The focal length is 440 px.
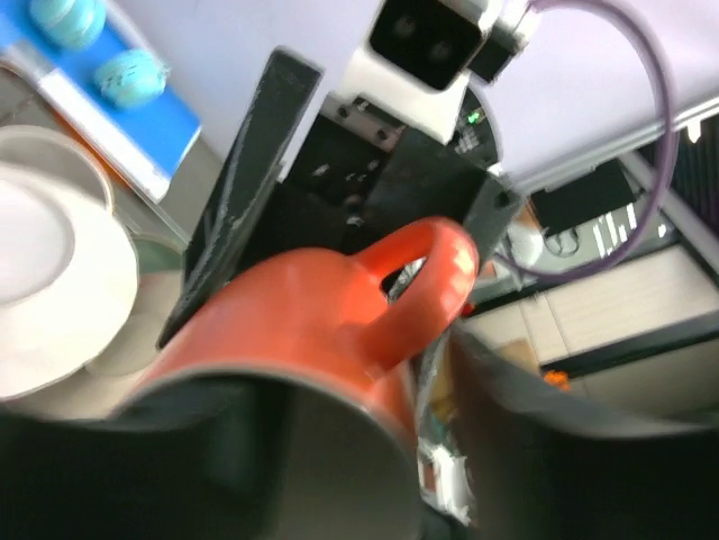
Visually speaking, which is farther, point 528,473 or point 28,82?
point 28,82

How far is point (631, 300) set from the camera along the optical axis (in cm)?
440.0

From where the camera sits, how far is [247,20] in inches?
27.90

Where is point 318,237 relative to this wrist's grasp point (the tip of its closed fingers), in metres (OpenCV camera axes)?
(-0.023, -0.035, 0.058)

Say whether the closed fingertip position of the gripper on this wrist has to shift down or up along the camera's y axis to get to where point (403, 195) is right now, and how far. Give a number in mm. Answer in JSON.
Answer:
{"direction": "up", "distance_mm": 54}

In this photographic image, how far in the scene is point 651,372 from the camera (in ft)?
13.247

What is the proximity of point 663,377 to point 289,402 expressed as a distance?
4.848 meters

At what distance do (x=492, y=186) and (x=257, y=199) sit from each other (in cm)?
10.0

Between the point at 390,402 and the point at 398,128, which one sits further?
the point at 398,128

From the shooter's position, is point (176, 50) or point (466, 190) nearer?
point (466, 190)

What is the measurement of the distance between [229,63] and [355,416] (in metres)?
0.798

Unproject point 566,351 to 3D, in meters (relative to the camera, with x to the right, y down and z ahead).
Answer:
(2.036, 0.816, 4.408)

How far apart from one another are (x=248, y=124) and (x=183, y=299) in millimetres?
75

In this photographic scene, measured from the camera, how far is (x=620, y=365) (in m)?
4.198

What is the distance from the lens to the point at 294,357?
94mm

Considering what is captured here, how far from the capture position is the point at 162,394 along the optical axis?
0.085 m

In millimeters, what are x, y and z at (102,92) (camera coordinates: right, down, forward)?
(-356, -241, 589)

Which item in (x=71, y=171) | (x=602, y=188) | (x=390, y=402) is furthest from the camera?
(x=602, y=188)

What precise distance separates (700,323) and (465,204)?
16.163ft

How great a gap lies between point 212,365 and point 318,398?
23 millimetres

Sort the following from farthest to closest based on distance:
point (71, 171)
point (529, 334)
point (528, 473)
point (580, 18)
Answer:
point (529, 334), point (580, 18), point (71, 171), point (528, 473)

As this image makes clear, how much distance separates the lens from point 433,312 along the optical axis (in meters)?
0.097

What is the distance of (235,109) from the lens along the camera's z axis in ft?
2.638

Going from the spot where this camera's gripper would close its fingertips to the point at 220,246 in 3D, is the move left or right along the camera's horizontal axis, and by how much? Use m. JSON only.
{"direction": "left", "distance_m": 0.051}

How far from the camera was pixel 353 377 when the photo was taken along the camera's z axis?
0.096 metres

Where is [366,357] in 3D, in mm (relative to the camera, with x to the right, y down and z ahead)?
(0, 20, 102)

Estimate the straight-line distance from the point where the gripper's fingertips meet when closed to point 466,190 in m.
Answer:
0.089
